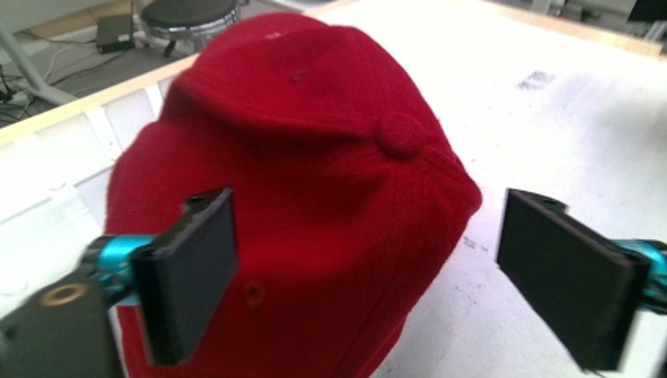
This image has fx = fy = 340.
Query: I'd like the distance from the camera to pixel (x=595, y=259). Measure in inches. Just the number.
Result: 2.6
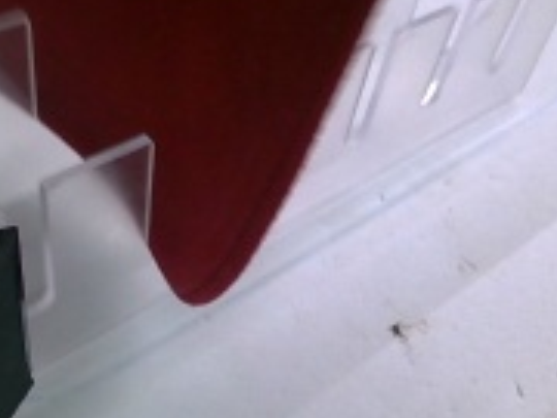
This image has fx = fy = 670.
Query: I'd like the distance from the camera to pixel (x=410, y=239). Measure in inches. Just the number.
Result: 9.5
